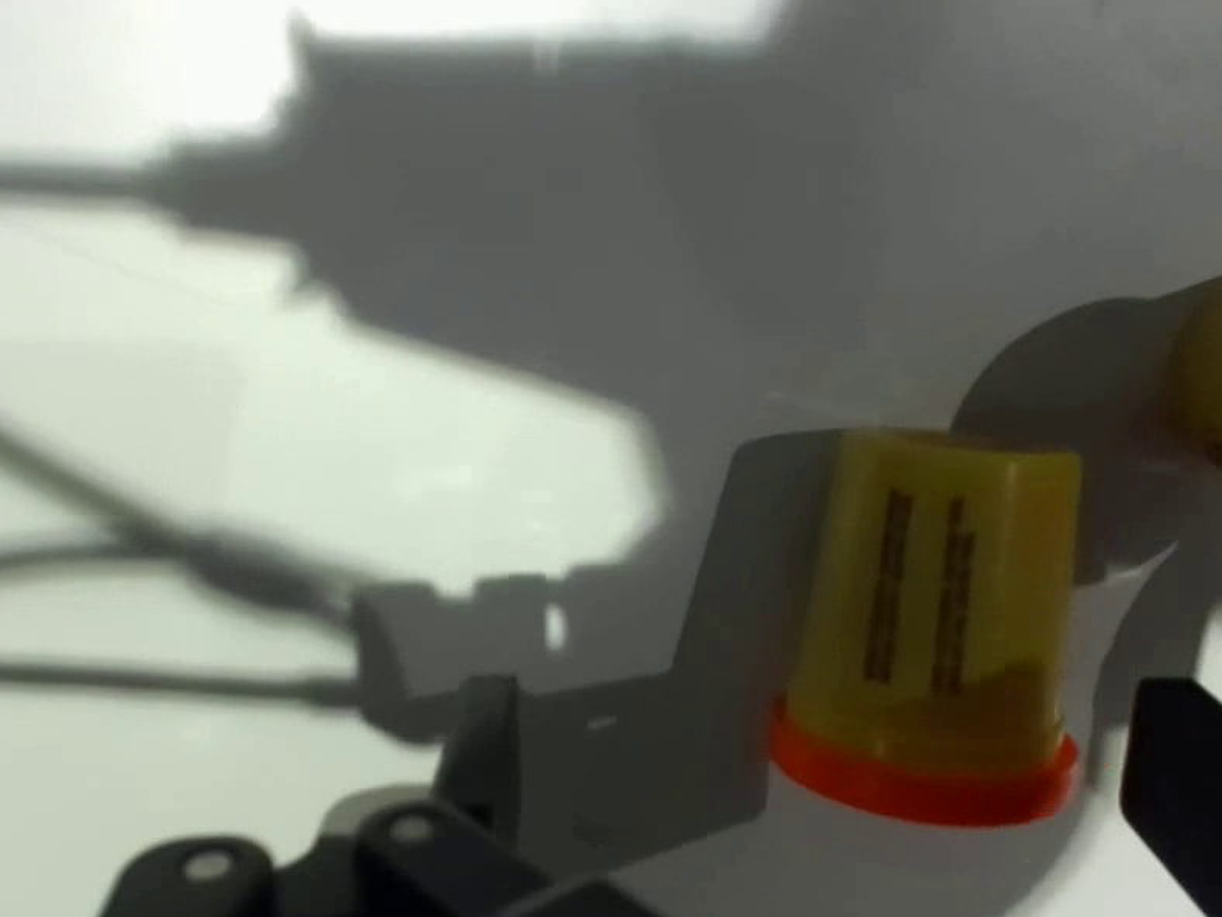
Edge to edge, the red-lidded tub spans 39mm.
The length of the red-lidded tub is about 58mm.
The scene depth at the red-lidded tub is 169mm.
